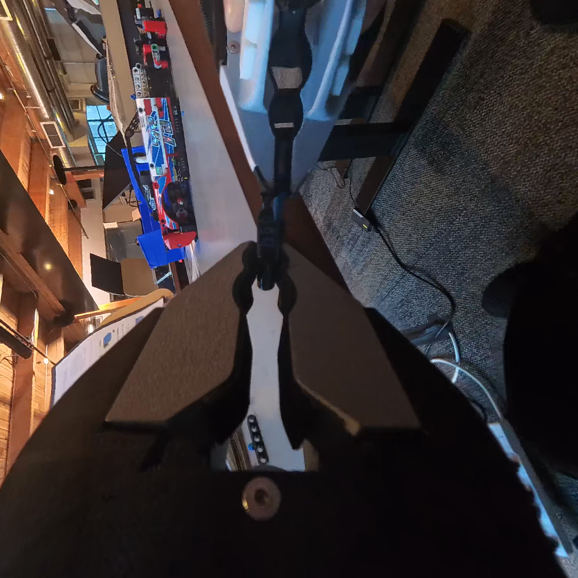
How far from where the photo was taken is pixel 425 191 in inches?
36.76

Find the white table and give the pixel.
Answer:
(215, 201)

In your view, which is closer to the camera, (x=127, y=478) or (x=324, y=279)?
(x=127, y=478)

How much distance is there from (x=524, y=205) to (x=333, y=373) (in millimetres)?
822

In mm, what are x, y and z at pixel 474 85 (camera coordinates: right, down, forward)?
(420, -470, 742)

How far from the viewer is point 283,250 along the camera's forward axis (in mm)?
124

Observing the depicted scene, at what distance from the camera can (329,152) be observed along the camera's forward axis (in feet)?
2.873

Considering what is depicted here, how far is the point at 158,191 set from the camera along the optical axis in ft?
1.321

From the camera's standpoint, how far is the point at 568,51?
1.919ft

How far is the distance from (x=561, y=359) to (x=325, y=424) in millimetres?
132

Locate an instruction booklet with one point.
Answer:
[92, 352]

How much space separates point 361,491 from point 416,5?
1.137 metres

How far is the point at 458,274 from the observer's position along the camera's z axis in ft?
2.940

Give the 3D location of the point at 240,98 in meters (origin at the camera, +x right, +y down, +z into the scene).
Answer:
(-0.022, -0.086, 0.137)

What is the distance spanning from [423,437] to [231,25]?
0.543 feet

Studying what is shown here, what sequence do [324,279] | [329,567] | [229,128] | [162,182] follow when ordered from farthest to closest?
[162,182], [229,128], [324,279], [329,567]

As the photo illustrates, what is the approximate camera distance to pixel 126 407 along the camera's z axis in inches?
2.60

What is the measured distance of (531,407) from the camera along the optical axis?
0.168 m

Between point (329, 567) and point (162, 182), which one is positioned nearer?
point (329, 567)
